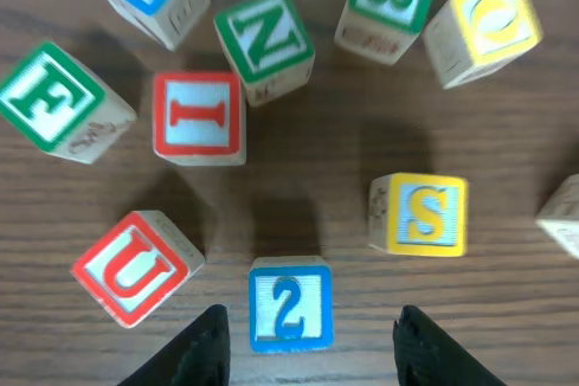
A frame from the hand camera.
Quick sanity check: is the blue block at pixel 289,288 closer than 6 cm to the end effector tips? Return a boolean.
True

